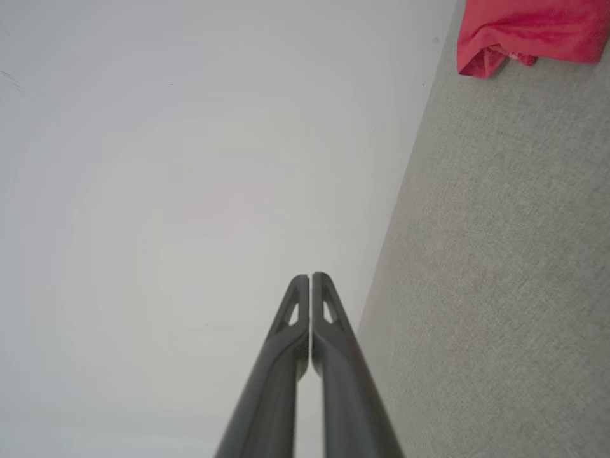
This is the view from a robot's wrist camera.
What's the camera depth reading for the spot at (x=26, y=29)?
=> Maybe 45.5 cm.
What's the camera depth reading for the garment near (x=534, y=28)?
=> Maybe 16.9 cm.
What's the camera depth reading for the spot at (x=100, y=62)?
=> Maybe 48.6 cm.
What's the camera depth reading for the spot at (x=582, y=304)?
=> Maybe 14.3 cm.
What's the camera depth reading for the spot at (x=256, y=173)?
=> Maybe 58.4 cm.
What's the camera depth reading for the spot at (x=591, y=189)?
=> Maybe 14.4 cm.
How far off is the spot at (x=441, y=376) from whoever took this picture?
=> 24.6 cm.
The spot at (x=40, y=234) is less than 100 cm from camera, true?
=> Yep
